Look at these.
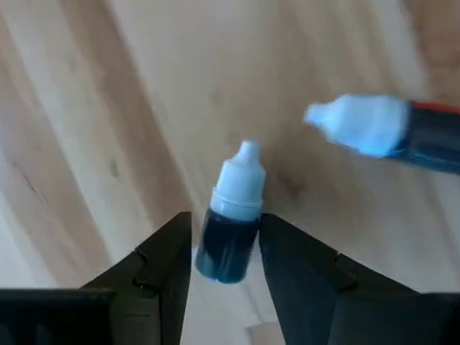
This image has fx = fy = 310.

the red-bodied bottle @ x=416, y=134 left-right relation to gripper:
right
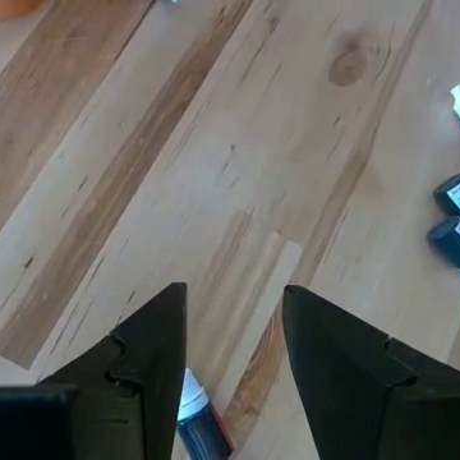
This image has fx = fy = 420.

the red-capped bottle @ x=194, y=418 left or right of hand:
left
